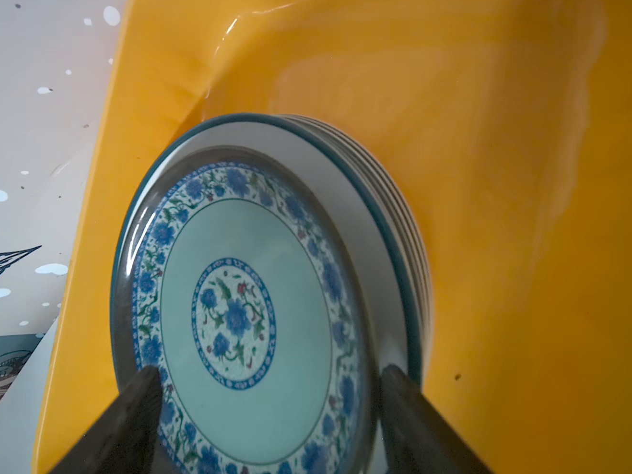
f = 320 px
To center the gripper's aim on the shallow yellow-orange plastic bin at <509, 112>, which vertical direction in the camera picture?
up

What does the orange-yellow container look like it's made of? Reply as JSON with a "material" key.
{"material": "plastic"}

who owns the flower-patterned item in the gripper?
can't tell from the photo

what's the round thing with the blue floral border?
a plate

